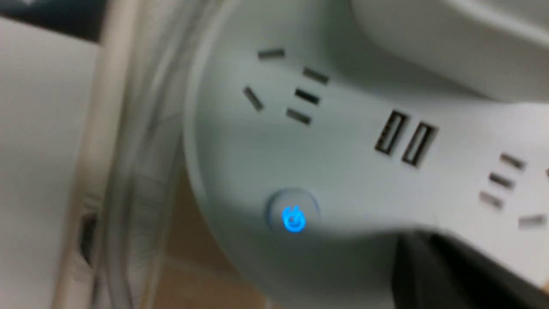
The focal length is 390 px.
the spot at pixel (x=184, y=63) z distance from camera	0.13 m.
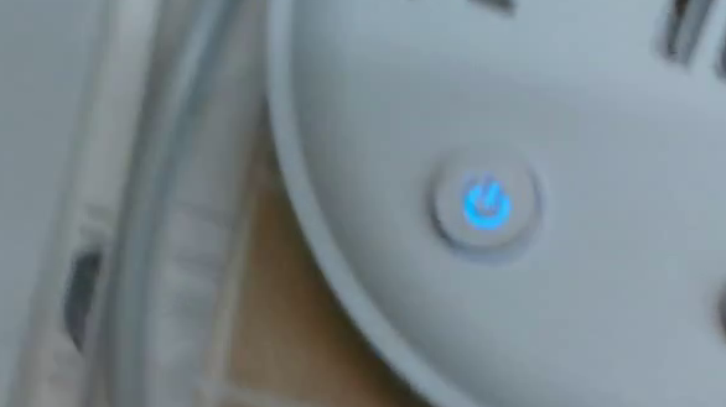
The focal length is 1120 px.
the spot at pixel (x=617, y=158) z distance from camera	0.16 m.
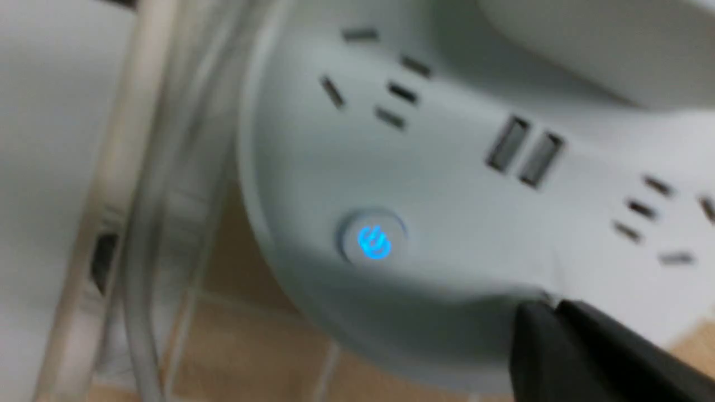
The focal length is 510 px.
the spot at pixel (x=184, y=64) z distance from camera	0.13 m.
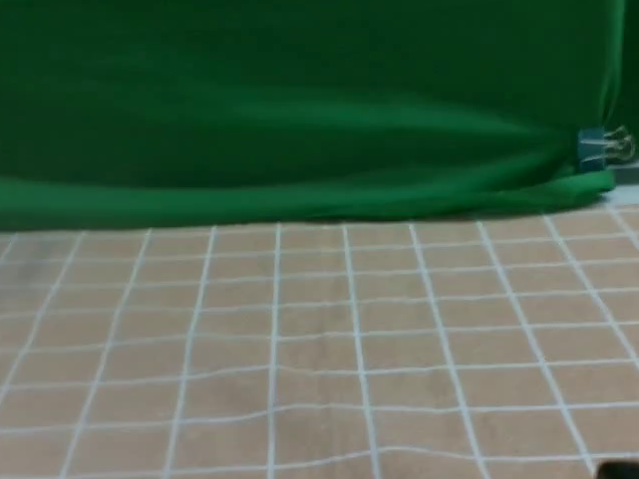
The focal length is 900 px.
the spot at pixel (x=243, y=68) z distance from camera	0.61 m.
